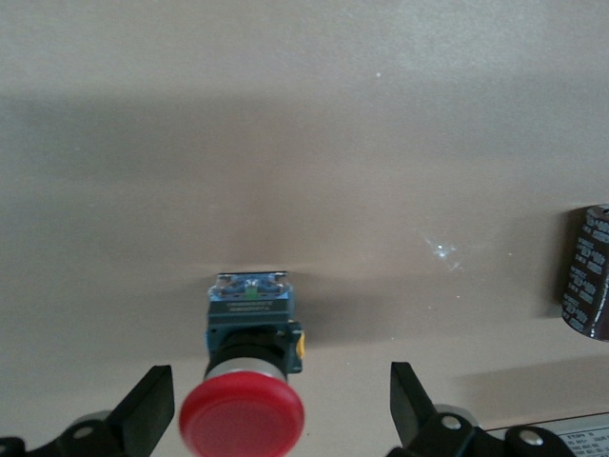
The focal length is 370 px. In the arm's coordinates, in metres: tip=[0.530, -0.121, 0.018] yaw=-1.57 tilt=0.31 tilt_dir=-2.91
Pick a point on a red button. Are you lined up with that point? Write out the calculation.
Red button: at (242, 413)
Spot straight below the gripper: (284, 372)
Gap right in the image ≈ -0.014 m
Gap up in the image ≈ 0.019 m, after correcting for the viewing angle (in raw pixels, the point is below the landing spot)
Image right, in the arm's axes = (cos(yaw), sin(yaw)) = (cos(-1.57), sin(-1.57)) = (0.001, -1.000)
Image up, in the arm's axes = (-sin(yaw), cos(yaw)) = (1.000, 0.001)
Move = gap right * image right + gap up * image up = -0.014 * (0.001, -1.000) + 0.019 * (1.000, 0.001) = (0.019, 0.014) m
Target = tip + move = (0.530, -0.121) + (0.019, 0.014) = (0.549, -0.107) m
Distance to move = sqrt(0.019^2 + 0.014^2) = 0.024 m
Lined up (within 0.02 m)? 0.024 >= 0.02, so no
